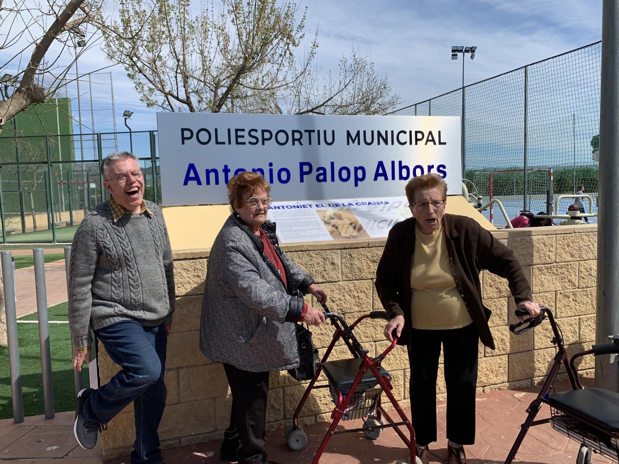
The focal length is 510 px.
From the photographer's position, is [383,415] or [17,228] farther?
[17,228]

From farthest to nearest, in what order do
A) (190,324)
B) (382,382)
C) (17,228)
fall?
(17,228) → (190,324) → (382,382)

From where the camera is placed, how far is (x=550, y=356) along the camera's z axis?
4297mm

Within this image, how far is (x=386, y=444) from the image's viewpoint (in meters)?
3.33

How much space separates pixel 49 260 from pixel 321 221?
36.8 feet

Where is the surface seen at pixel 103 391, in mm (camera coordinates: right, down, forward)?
(-1089, 843, 2661)

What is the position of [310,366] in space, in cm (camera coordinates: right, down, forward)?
(1, 77, 290)

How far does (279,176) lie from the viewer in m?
4.26

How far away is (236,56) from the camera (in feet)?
34.5

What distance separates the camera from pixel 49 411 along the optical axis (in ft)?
12.2

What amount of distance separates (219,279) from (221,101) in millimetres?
8156

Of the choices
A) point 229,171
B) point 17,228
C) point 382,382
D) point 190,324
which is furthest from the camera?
point 17,228

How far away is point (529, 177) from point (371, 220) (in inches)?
216

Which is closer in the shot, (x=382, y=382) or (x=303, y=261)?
(x=382, y=382)

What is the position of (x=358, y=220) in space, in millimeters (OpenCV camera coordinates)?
(410, -96, 4227)

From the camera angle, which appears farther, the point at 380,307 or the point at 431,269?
the point at 380,307

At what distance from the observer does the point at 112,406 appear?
2.68 meters

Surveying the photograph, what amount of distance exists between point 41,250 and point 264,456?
2073 millimetres

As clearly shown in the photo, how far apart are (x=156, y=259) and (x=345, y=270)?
4.64 feet

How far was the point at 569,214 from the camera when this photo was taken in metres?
5.37

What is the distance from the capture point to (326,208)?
4.32 metres

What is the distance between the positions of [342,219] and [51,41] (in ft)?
12.1

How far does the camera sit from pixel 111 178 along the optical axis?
2668 mm
